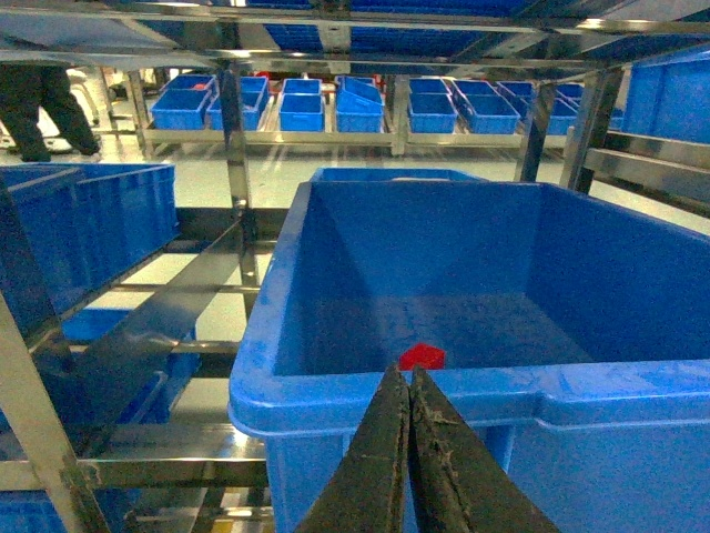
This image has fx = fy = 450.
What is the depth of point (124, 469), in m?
0.36
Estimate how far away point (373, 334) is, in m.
0.56
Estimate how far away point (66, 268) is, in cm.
60.6
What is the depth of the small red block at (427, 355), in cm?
45.0
